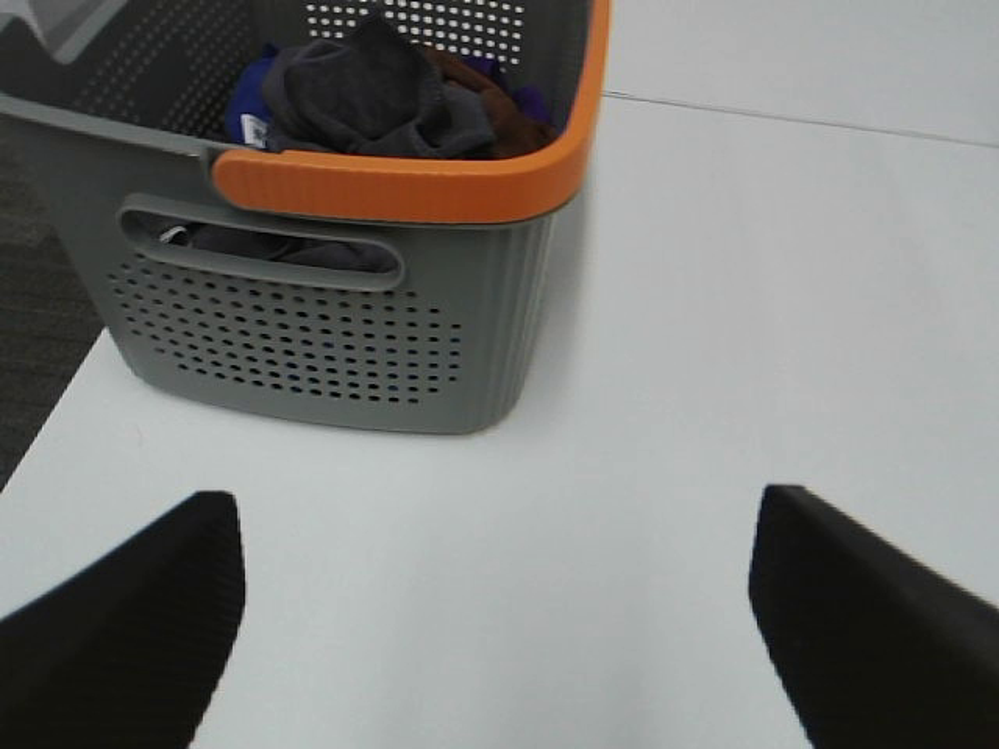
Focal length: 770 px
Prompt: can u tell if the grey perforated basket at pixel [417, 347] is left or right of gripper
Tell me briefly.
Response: Left, no doubt.

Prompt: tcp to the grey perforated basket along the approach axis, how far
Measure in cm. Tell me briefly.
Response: 24.5 cm along the approach axis.

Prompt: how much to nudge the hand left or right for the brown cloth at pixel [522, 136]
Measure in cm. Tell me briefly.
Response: About 2.2 cm to the right.

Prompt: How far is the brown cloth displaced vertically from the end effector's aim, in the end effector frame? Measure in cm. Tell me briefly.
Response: About 1.9 cm up.

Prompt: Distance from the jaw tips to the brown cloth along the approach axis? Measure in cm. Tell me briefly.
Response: Around 41.0 cm to go.

